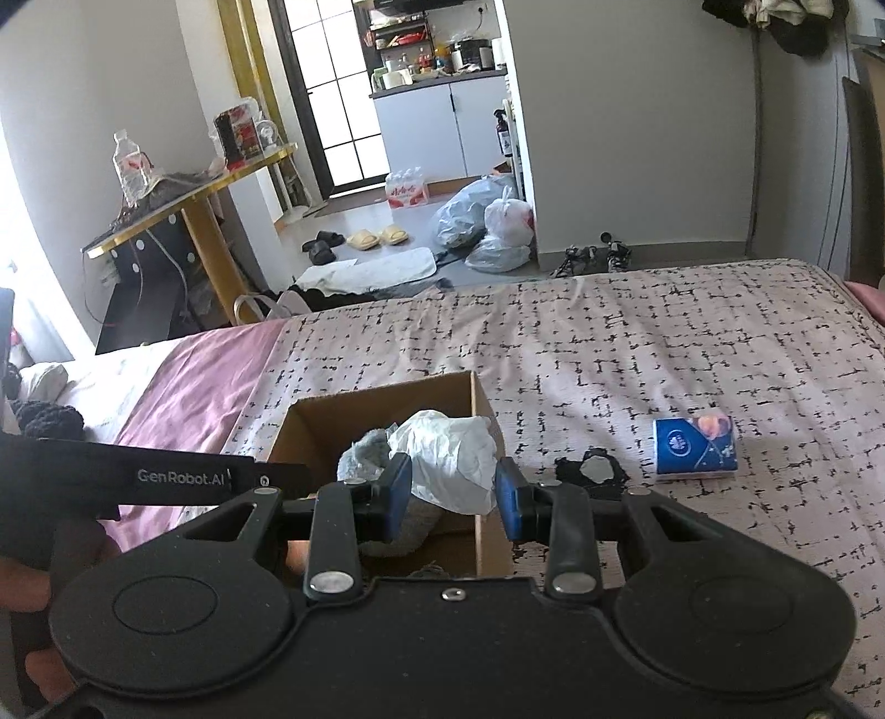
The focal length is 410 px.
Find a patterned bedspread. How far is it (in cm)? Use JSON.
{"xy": [579, 363], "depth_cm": 43.6}
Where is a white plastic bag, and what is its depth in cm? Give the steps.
Position in the image: (453, 453)
Edge pixels: (441, 506), (443, 414)
Apparent size = √((443 - 441)² + (506 - 414)²) = 92 px
Physical size ≈ 3.3 cm
Depth = focal length · physical size / apparent size = 410 · 3.3 / 92 = 14.7 cm
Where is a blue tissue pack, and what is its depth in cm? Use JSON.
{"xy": [698, 445], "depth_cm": 28.8}
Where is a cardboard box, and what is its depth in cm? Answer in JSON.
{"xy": [321, 428], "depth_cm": 33.4}
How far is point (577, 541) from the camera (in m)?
0.07
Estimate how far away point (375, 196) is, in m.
2.85
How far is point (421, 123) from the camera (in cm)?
228.2
